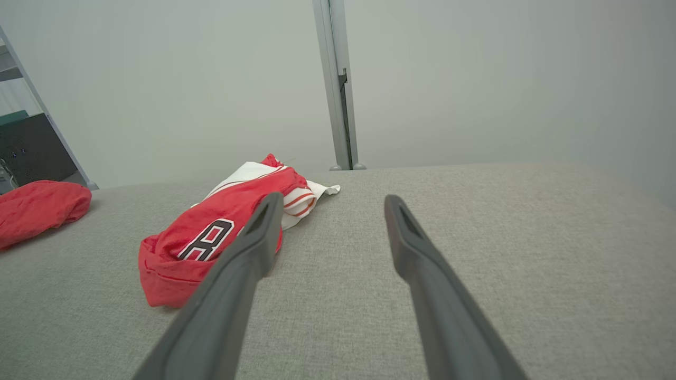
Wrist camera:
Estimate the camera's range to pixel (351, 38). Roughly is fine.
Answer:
582 millimeters
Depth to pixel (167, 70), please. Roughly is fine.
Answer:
684 millimeters
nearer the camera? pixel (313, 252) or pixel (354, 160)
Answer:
pixel (313, 252)
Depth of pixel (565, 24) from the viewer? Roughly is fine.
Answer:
500 millimeters
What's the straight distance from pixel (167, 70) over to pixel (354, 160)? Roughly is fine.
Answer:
563 millimeters
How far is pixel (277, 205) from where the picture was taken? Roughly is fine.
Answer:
97 millimeters
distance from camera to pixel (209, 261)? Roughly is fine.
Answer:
226 millimeters
